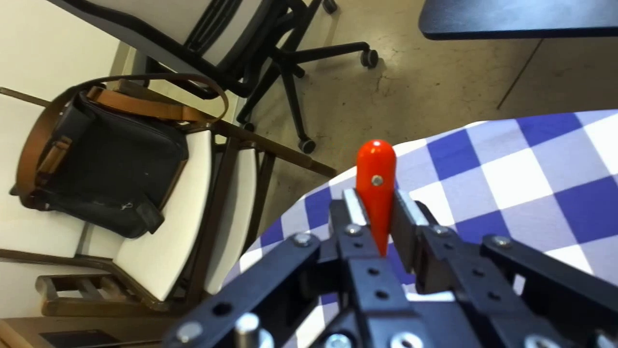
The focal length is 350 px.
### distance from camera to the handle at (376, 166) (cm)?
15.6 cm

### Is point (123, 171) at a shallower depth than point (164, 302)?
no

### The black bag at (106, 159) — depth (cm)?
90.9 cm

### Which of point (590, 135) and point (465, 94) is at the front, depth-wise?
point (590, 135)

